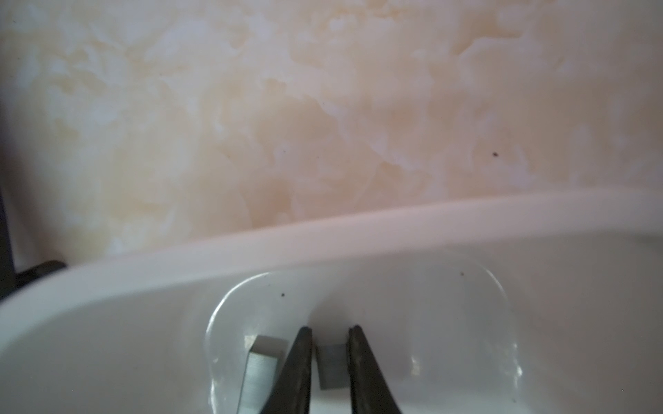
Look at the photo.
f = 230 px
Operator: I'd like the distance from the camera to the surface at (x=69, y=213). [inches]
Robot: Approx. 4.0 inches.
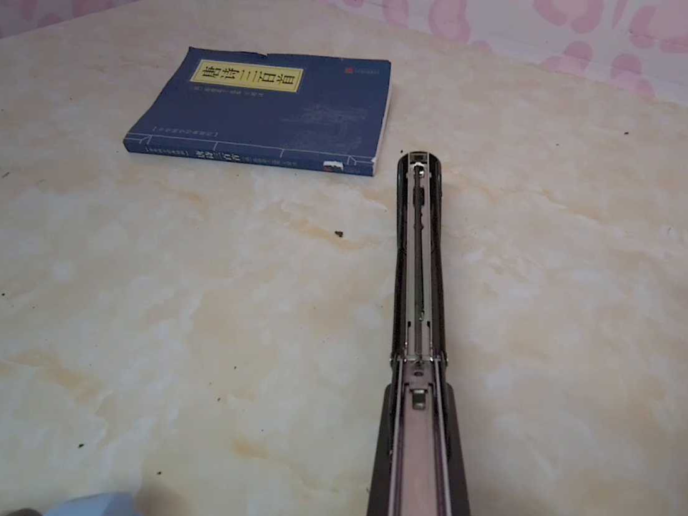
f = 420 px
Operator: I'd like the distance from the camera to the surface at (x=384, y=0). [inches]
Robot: Approx. 23.0 inches.
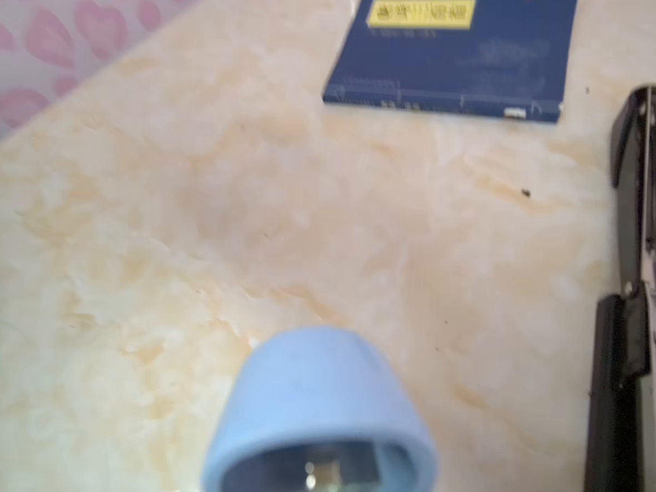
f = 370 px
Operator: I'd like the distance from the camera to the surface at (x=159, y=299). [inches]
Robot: Approx. 10.2 inches.
